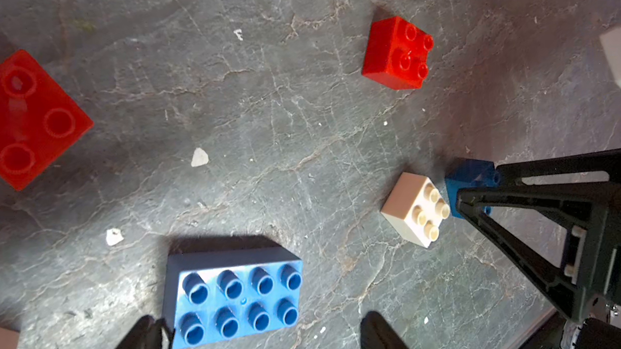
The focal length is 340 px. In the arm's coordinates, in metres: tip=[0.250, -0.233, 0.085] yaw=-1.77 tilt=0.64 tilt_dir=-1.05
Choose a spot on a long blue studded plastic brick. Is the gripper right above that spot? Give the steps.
Long blue studded plastic brick: pixel (231, 294)
Spot straight below the gripper: (187, 249)
Offset right in the image ≈ 0.015 m
Offset up in the image ≈ -0.017 m
Image right, in the arm's axes = (cos(yaw), sin(yaw)) = (cos(-1.77), sin(-1.77)) = (-0.198, -0.980)
Image up, in the arm's axes = (-sin(yaw), cos(yaw)) = (0.980, -0.198)
Move = offset right × image right + offset up × image up = 0.015 × (-0.198, -0.980) + (-0.017) × (0.980, -0.198) = (-0.020, -0.011) m
Target = tip + move = (0.250, -0.233) + (-0.020, -0.011) = (0.230, -0.244) m
Length of the move = √((-0.020)² + (-0.011)²) = 0.023 m
Lined up (within 0.02 m)? 0.023 ≥ 0.02, so no
